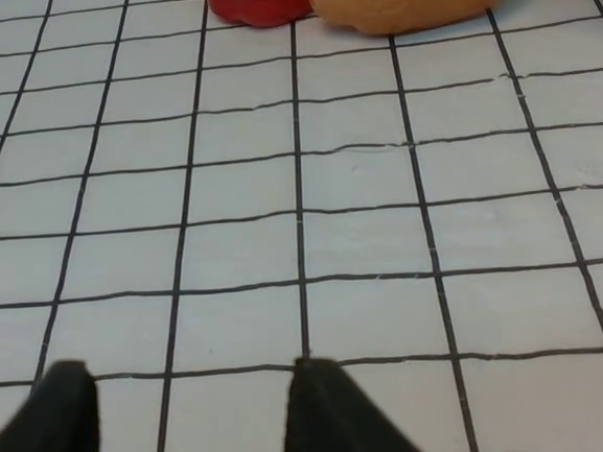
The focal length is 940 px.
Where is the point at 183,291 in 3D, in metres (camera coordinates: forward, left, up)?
(0.357, 0.045, -0.025)

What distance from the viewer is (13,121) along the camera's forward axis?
46.2cm

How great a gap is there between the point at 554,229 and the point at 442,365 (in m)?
0.077

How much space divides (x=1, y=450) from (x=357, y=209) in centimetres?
29.8

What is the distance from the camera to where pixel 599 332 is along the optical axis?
32.5 cm

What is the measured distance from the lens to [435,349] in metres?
0.325

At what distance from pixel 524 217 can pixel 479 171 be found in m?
0.032

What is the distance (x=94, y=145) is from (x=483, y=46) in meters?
0.190

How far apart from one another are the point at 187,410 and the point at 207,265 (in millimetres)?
69

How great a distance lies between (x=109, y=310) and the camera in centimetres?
35.3

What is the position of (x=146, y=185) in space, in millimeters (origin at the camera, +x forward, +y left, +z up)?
(409, 67, 18)

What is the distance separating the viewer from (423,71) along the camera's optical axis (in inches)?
17.76

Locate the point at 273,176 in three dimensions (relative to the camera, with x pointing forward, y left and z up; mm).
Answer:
(404, 12, 21)

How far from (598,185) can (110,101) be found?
22.9 centimetres

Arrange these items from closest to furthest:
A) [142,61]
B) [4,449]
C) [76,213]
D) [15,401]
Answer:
[4,449] → [15,401] → [76,213] → [142,61]

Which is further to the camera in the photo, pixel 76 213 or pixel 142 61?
pixel 142 61

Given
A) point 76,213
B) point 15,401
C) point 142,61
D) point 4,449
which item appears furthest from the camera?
point 142,61

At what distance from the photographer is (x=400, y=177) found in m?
0.393

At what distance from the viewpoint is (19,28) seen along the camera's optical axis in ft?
1.767

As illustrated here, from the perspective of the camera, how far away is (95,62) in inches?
19.58

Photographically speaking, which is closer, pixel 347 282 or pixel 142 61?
pixel 347 282

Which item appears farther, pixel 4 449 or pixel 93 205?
pixel 93 205

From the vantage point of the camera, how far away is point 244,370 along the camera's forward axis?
0.326m
